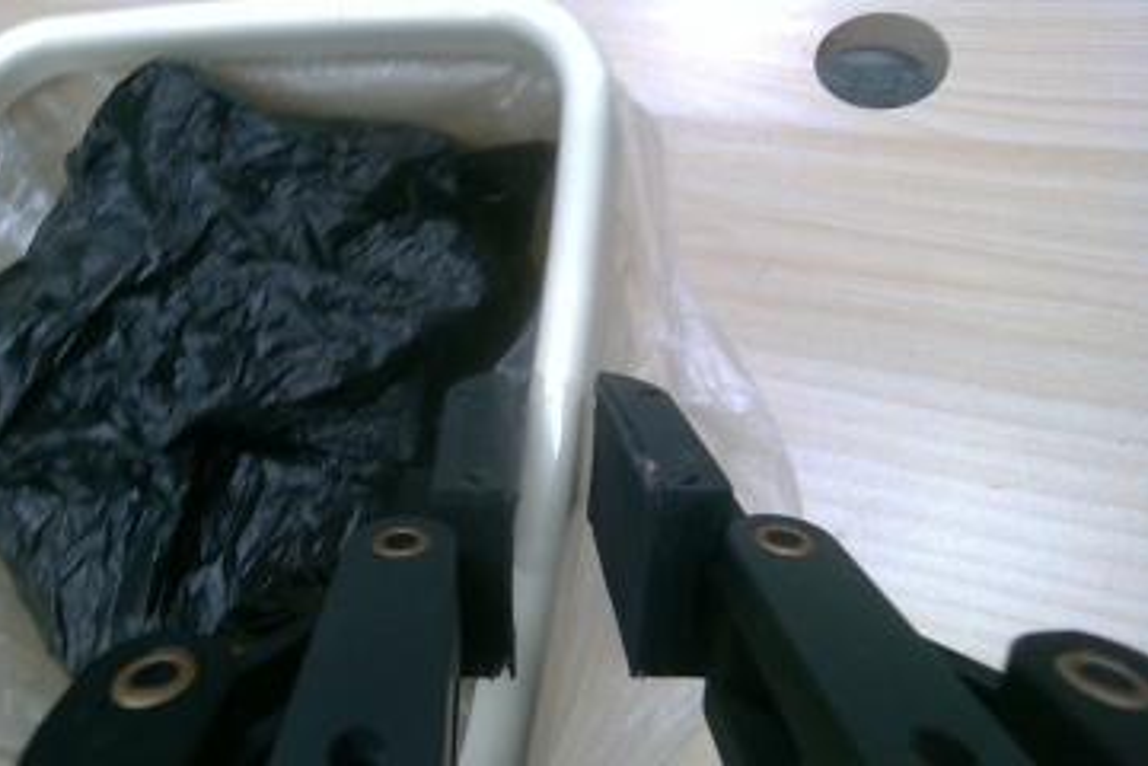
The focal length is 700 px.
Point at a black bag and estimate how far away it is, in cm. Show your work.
Position in the image: (228, 304)
Endpoints: (41, 627), (371, 123)
Apparent span = sqrt((371 - 41)**2 + (627 - 123)**2) = 602 px
Real span ~ 11.6 cm
Distance from the camera = focal length * real span / apparent span = 700 * 11.6 / 602 = 13.5 cm
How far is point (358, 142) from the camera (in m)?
0.149
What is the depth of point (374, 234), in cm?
13.9
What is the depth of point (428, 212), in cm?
14.2
